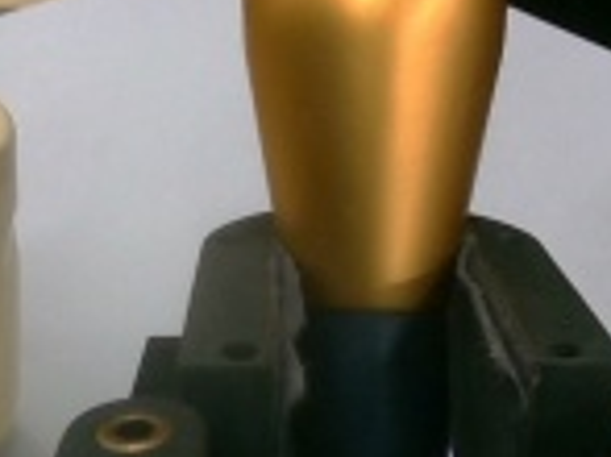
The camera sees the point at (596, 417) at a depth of 2.6 inches.
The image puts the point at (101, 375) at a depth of 11.3 inches.
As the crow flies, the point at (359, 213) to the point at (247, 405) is 0.9 inches.
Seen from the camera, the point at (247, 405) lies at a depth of 2.7 inches.
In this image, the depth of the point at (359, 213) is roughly 3.2 inches.
